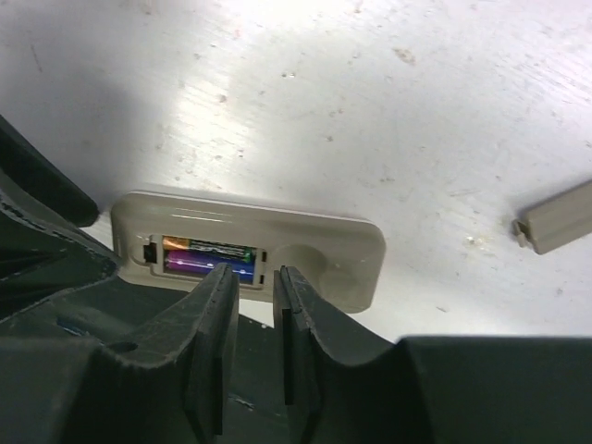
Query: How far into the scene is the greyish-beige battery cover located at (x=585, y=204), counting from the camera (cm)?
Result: 19.0
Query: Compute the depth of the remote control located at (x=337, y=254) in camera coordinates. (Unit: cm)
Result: 18.7
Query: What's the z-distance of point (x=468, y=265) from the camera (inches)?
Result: 8.3
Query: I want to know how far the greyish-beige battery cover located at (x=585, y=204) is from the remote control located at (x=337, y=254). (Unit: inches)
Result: 4.5
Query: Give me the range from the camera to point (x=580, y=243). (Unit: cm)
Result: 20.4
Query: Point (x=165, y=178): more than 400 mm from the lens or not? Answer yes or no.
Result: No
